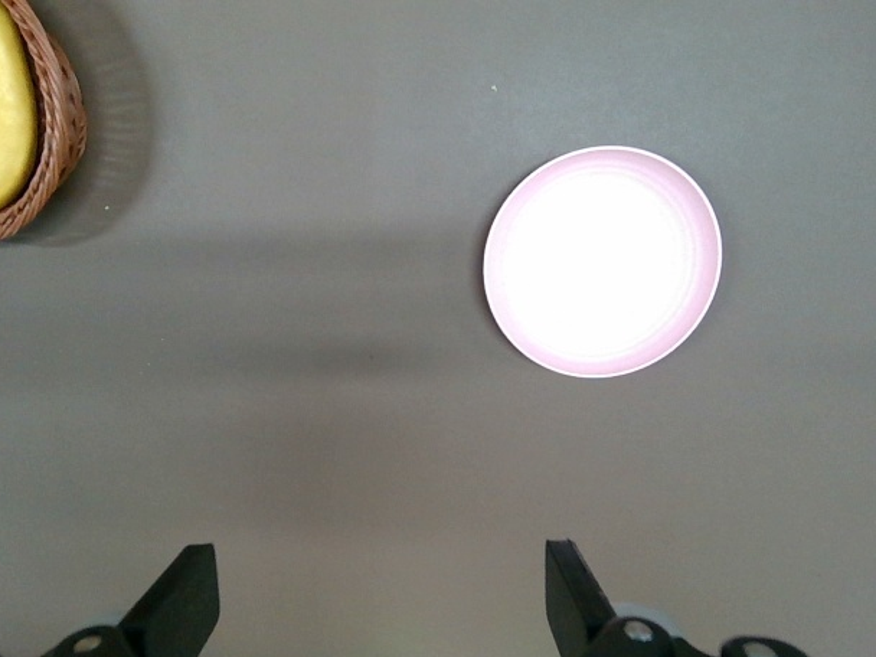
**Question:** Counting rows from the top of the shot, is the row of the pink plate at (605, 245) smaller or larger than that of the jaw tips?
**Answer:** smaller

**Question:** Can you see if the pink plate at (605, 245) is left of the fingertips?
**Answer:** no

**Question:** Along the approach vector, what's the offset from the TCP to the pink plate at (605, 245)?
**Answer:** about 32.8 cm

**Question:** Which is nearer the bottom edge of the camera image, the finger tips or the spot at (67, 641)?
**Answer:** the spot at (67, 641)

